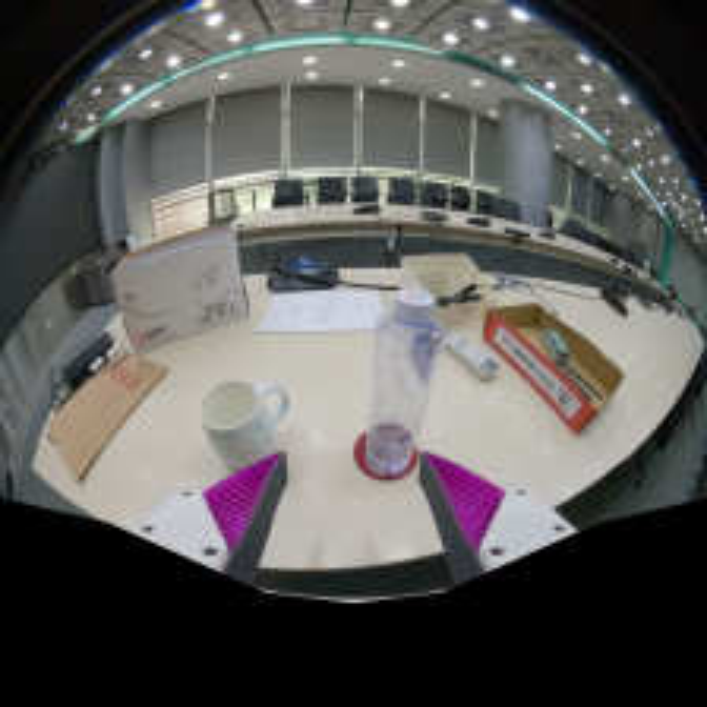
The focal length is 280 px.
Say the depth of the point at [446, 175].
about 4.82 m
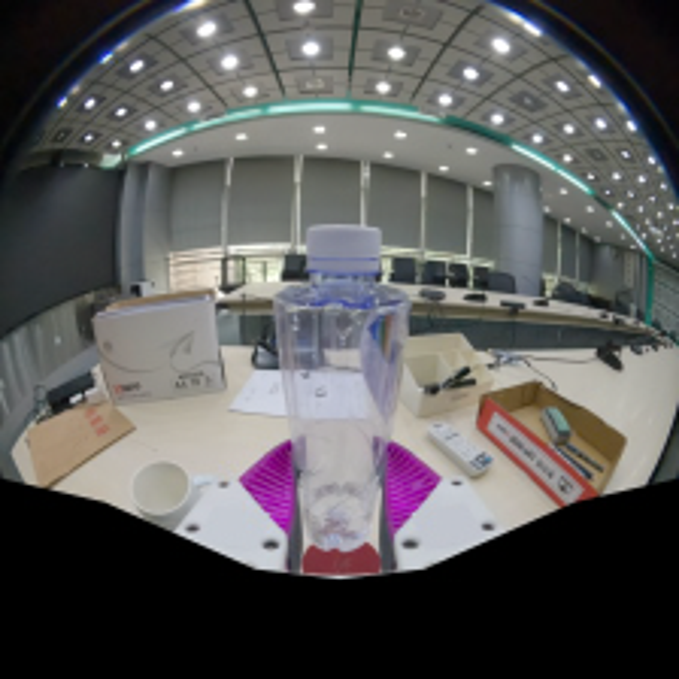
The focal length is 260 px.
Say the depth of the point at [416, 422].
about 0.50 m
